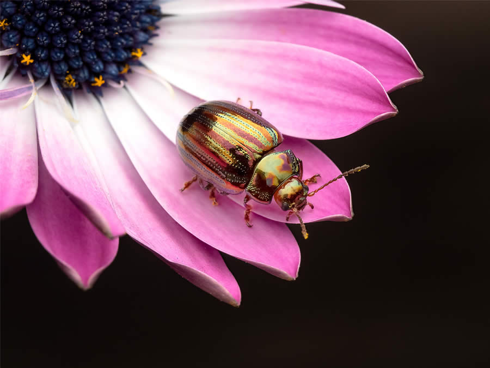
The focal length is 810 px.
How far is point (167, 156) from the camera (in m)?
0.044
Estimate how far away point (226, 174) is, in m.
0.040
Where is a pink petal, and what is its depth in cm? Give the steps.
Location: (310, 35)
Opposite edges: (161, 19), (412, 59)
Apparent span = √((412 − 161)² + (59 − 19)²) = 254 px
Physical span ≈ 1.4 cm
Depth = focal length × physical span / apparent span = 810 × 1.4 / 254 = 4.5 cm
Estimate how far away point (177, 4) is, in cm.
4.8
